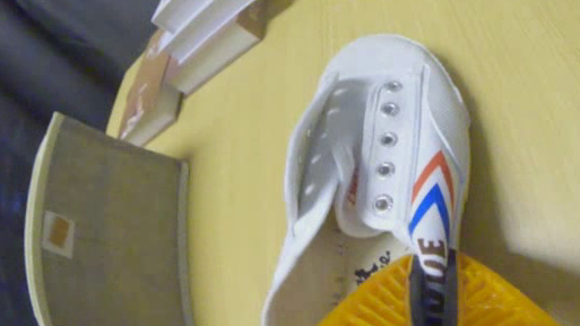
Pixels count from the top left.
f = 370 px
further back: the surface at 256,20 or the surface at 484,100	The surface at 256,20
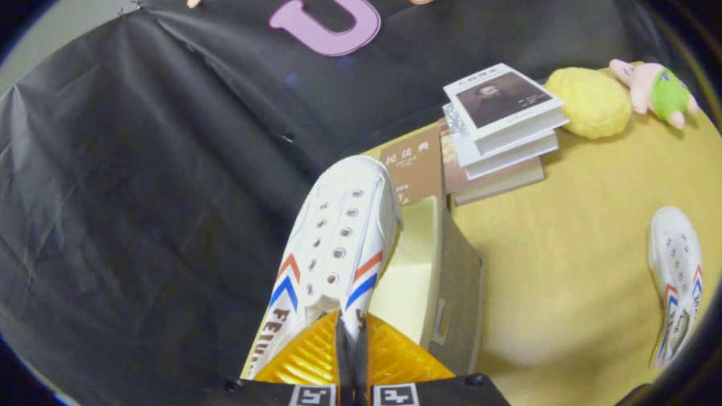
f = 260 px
further back: the surface at 201,61 or the open storage box located at 448,286	The surface at 201,61
